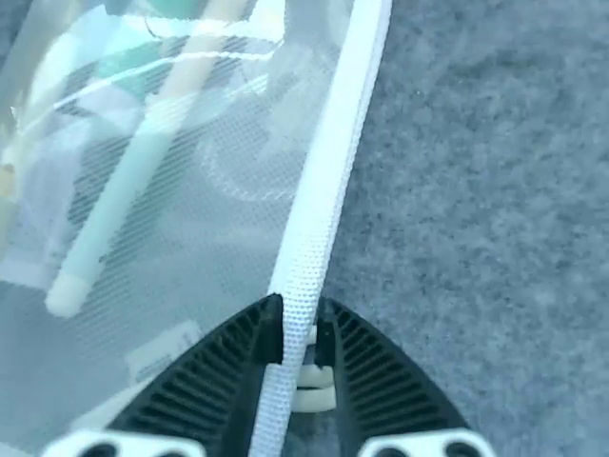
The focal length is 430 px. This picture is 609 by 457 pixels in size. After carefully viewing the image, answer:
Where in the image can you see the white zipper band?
(328,182)

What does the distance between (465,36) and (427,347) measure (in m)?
0.109

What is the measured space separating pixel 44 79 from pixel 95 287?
8.6 cm

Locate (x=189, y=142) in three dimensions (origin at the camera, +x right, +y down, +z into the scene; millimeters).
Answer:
(-44, -30, 149)

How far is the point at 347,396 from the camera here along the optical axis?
87mm

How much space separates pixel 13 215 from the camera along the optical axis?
0.155 metres

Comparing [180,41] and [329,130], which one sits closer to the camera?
[329,130]

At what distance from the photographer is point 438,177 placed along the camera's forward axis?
145 mm

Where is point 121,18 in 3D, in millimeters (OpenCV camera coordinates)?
(-75, -81, 166)

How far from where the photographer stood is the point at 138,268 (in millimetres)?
142

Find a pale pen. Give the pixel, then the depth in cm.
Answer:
[125,204], 14.8 cm

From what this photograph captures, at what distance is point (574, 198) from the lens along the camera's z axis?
138mm

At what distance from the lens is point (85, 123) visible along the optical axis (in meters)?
0.158

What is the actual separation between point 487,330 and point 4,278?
0.164 m

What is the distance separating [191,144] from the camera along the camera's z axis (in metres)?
0.149

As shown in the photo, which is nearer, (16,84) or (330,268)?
(330,268)

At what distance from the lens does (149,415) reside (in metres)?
0.081
